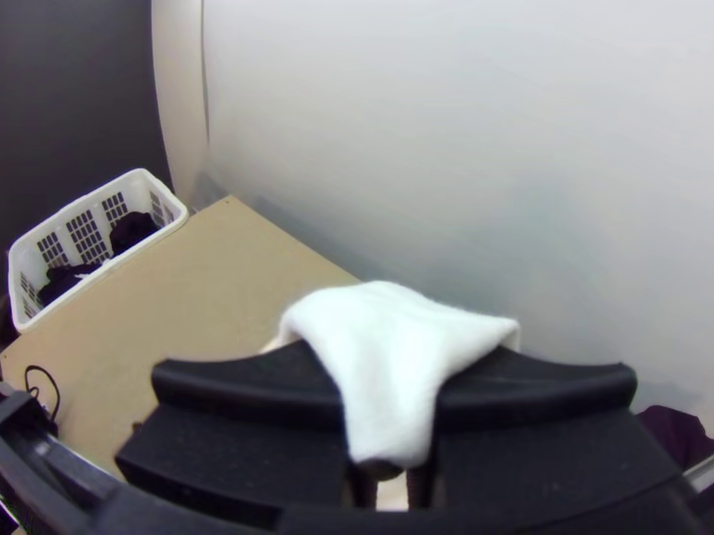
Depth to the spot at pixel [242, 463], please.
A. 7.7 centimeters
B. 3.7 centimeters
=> B
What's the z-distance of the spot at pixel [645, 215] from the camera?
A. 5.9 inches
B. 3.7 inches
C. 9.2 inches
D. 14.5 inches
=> D
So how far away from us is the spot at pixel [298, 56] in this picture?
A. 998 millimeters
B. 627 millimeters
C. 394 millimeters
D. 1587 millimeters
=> B
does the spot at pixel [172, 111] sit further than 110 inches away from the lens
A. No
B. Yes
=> A
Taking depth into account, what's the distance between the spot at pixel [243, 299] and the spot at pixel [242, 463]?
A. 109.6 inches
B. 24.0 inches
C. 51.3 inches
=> B
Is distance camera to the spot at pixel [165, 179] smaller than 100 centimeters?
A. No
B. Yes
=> A
